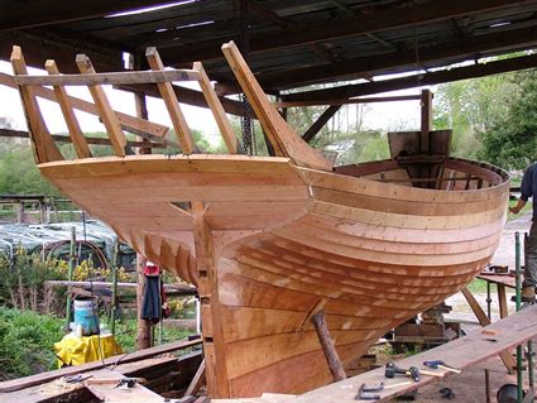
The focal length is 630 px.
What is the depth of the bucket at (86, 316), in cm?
494.9
